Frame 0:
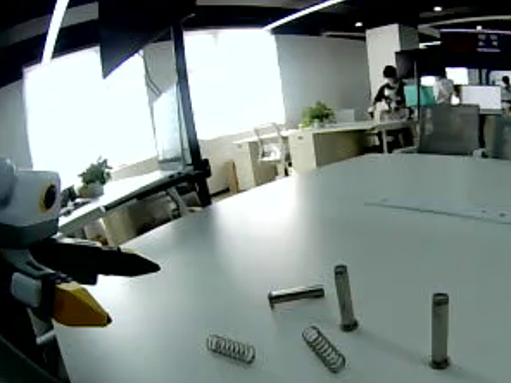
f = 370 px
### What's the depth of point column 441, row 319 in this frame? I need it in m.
0.21

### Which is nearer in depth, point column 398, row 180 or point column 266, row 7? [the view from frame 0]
point column 398, row 180

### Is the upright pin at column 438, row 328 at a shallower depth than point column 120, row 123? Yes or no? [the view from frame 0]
yes

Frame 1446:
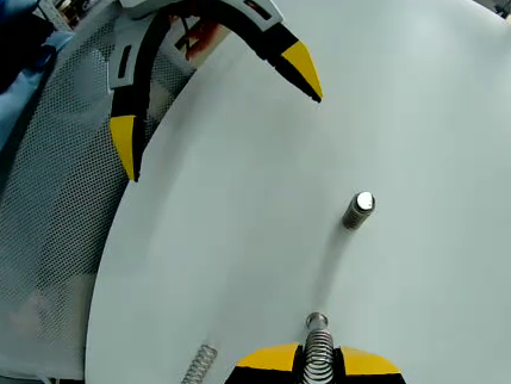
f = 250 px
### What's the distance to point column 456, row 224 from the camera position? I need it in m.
0.17

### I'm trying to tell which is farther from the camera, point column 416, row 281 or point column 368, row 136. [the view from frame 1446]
point column 368, row 136

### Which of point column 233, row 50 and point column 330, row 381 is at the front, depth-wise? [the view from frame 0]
point column 330, row 381

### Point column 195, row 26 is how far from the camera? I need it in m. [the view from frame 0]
4.62

